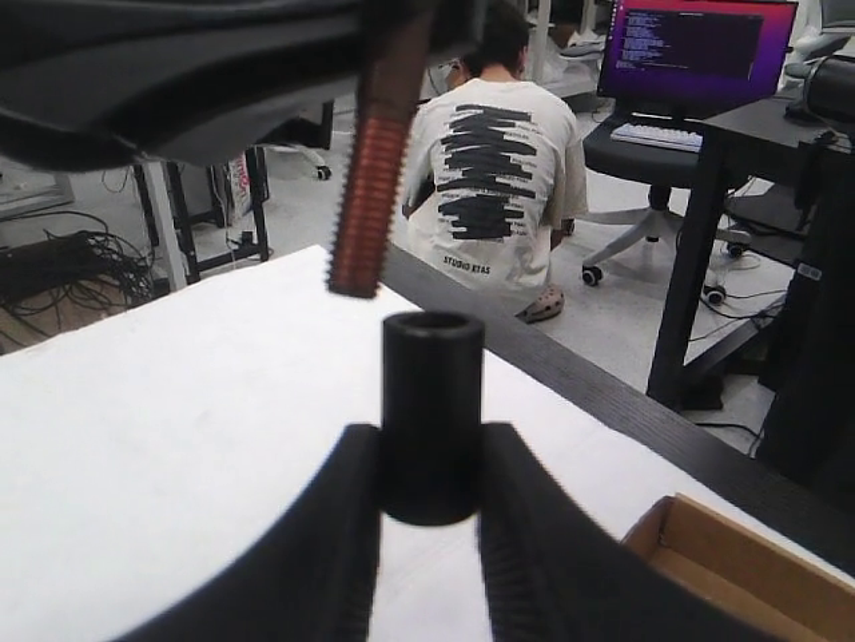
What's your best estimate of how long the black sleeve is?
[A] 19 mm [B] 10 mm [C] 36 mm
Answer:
[C]
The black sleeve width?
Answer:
17 mm
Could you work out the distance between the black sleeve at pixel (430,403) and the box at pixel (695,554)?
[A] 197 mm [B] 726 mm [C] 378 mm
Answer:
[C]
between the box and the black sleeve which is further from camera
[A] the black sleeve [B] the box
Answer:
[B]
